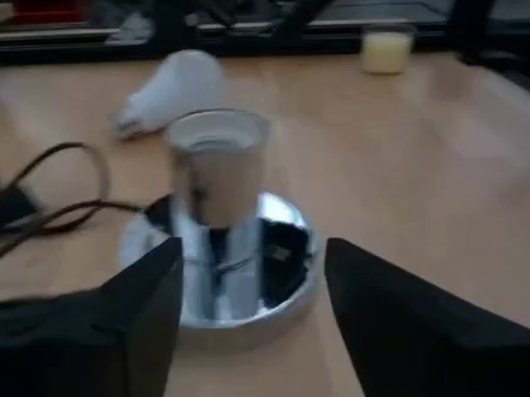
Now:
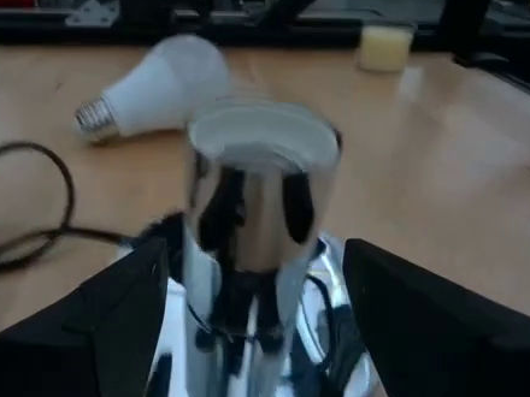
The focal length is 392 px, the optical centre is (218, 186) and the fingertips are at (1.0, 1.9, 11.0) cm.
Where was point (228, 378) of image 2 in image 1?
[215, 299]
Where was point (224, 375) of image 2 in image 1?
[212, 298]
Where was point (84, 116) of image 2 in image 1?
[115, 118]
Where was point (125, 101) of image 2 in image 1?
[145, 106]
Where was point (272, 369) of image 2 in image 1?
[245, 290]
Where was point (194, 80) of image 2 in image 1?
[203, 89]
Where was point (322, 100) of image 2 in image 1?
[325, 103]
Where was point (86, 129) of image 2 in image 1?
[117, 128]
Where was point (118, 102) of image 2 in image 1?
[140, 107]
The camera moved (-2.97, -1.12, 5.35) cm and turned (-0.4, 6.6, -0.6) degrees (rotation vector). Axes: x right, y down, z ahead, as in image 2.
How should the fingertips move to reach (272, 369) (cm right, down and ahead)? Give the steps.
In image 1: (245, 290)
Lens distortion: small
With the camera's turn undone = (245, 290) rotated by (0.4, -6.6, 0.6) degrees = (199, 287)
Disparity in y = 287 - 369 = -82 px
Pixels from centre = 287 - 186 = 101 px
Depth = (focal length * move down - pixels from centre * move ahead) / disparity = (392 * (-1.12) - 101 * 5.35) / (-82) = (-439.04 - 540.35) / (-82) = -979.39 / (-82) = 11.9 cm
Right of the camera = (x - centre x) * depth / focal length = (272 - 218) * 11.9 / 392 = 1.6 cm
Down from the camera = (y - centre y) * depth / focal length = (369 - 186) * 11.9 / 392 = 5.6 cm
From the fingertips = (right, down, depth) - fingertips = (1.6, 5.6, 11.9) - (1.0, 1.9, 11.0) = (0.6, 3.7, 0.9) cm
Between the fingers? no
